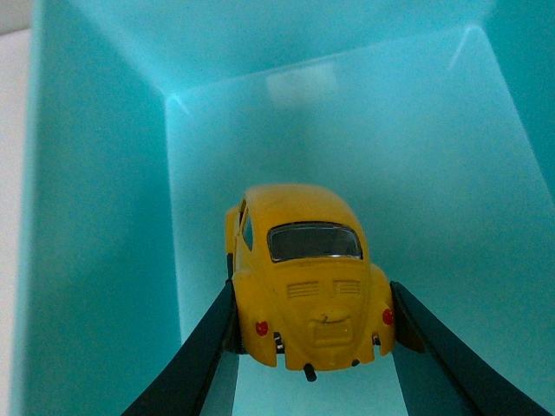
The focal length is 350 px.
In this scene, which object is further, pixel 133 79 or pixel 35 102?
pixel 133 79

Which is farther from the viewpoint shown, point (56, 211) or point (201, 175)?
point (201, 175)

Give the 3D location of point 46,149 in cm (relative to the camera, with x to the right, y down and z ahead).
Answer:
(-8.7, -2.4, 12.9)

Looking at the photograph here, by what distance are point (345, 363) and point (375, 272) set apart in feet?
0.079

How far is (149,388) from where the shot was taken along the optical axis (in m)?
0.063

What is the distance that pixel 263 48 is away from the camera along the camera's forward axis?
0.703 feet

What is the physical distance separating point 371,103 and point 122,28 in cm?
15.4

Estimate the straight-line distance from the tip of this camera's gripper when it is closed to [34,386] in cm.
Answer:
8.9

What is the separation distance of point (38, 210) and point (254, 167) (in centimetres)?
12.6

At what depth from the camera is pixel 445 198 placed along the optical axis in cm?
20.6

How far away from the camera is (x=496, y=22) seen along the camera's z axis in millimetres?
207

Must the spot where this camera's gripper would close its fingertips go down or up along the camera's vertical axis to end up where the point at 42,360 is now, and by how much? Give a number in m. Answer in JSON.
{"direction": "down", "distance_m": 0.025}

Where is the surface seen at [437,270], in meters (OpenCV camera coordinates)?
(0.090, 0.032, 0.193)

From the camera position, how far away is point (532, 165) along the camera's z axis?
20.0 centimetres

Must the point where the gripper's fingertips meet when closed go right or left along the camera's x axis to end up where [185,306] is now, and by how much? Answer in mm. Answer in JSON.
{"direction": "left", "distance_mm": 63}

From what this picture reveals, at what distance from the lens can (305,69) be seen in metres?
0.235

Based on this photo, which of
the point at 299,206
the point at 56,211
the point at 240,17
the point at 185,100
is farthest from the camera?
the point at 185,100

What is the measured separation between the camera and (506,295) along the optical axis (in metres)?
0.185

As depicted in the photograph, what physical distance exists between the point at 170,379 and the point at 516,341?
187 millimetres

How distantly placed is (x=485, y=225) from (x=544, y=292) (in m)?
0.044

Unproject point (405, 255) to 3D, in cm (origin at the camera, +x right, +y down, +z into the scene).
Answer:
(7.3, 2.4, 19.8)

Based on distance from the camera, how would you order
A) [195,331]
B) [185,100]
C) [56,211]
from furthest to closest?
1. [185,100]
2. [56,211]
3. [195,331]

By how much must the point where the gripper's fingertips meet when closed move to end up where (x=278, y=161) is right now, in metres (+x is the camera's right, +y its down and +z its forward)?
(-0.008, -0.054, 0.118)

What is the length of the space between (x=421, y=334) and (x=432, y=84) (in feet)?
0.651

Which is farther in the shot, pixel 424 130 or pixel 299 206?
pixel 424 130

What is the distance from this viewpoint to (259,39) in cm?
20.6

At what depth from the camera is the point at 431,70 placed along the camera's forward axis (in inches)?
8.95
